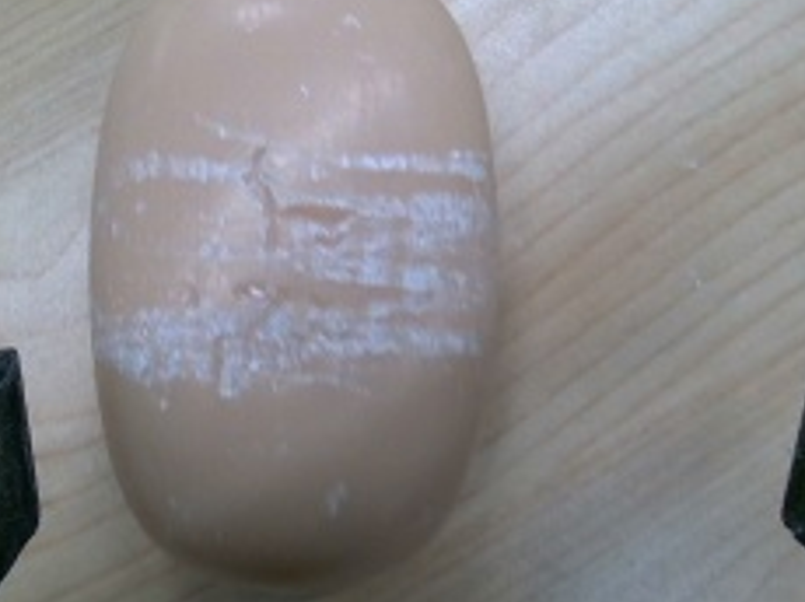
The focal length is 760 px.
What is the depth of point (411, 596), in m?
0.129
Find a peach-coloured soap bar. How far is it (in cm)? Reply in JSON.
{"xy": [295, 274], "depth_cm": 9.7}
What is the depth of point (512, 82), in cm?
12.2
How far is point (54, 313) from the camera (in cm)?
12.7
